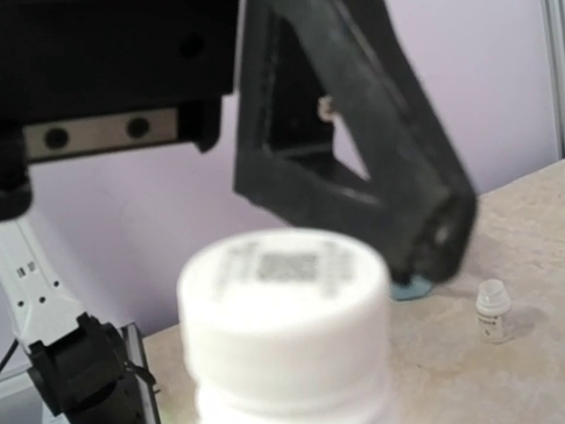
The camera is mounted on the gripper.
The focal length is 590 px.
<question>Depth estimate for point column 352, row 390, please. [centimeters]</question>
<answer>6.5 centimeters</answer>
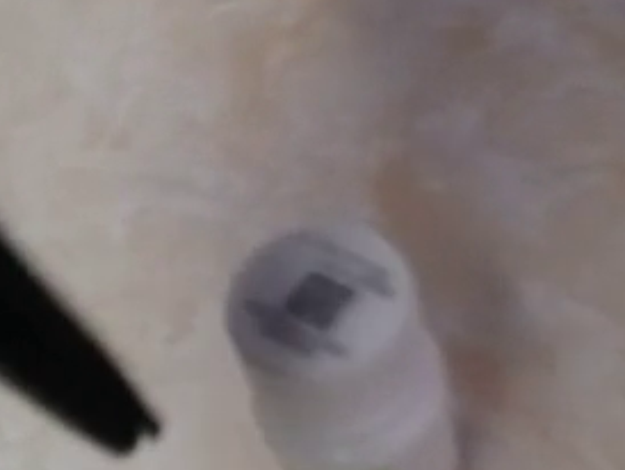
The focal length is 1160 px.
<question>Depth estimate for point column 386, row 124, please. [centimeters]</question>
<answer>24.3 centimeters</answer>
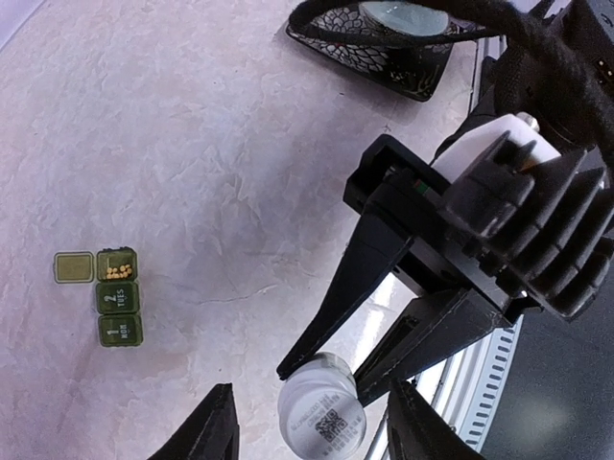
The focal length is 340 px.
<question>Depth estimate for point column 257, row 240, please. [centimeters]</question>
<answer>31.6 centimeters</answer>
